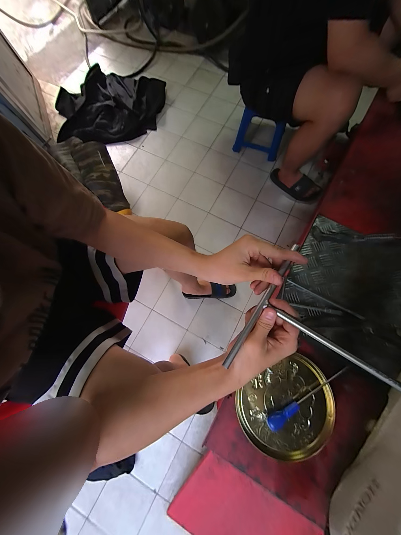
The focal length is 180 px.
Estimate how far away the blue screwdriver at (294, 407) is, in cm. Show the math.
Edge pixels: (268, 426), (349, 366)
Actual span parallel to the image plane ≈ 27.4 cm
Apparent span = sqrt((349 - 268)^2 + (426 - 366)^2) = 101 px
Depth = focal length * actual span / apparent span = 180 * 27.4 / 101 = 48.8 cm
